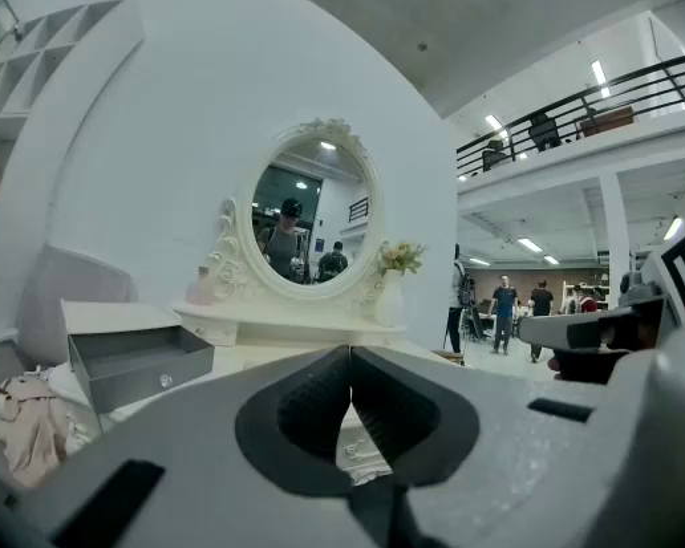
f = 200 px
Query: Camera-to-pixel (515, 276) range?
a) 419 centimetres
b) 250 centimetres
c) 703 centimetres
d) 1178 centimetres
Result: a
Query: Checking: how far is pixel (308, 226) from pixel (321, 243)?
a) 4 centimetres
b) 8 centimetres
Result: b
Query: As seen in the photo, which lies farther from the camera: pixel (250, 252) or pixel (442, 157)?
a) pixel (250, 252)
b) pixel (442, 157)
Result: b
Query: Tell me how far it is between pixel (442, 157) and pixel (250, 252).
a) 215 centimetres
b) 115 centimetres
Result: b
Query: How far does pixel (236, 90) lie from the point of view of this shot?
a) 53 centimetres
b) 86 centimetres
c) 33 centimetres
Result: a
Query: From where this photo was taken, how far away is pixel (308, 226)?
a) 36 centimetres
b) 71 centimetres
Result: b
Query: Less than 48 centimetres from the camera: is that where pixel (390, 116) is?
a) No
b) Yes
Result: a
